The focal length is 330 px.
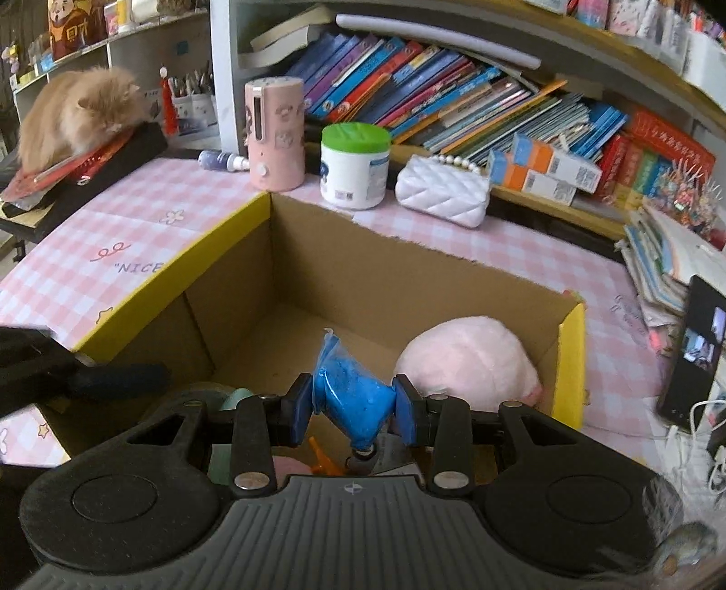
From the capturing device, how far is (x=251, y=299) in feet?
0.927

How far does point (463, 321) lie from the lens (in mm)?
190

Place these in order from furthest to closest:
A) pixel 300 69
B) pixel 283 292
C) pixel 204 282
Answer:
pixel 300 69 > pixel 283 292 > pixel 204 282

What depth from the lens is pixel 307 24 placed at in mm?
410

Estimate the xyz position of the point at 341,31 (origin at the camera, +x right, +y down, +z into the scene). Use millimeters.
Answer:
(-13, -454, 439)

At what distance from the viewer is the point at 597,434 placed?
0.237 metres

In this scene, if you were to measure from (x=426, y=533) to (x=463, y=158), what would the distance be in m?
0.573

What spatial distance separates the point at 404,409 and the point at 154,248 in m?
0.403

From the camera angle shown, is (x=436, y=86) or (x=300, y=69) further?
(x=300, y=69)

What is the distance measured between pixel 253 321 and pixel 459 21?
0.548 meters

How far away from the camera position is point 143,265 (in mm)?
362

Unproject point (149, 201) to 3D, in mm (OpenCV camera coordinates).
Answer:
(-327, -163, 470)

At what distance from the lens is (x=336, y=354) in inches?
5.54

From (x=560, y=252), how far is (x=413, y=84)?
350 millimetres

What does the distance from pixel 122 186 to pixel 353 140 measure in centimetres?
45.4

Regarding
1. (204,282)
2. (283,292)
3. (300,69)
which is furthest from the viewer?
(300,69)

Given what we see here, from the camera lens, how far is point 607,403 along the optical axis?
25.9 centimetres

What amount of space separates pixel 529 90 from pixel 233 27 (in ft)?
1.576

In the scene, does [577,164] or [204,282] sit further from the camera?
[577,164]

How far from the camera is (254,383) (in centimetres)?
26.7

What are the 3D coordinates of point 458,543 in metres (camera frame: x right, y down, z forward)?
(0.017, 0.037, 0.040)

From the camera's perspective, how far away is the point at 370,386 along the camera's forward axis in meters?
0.125
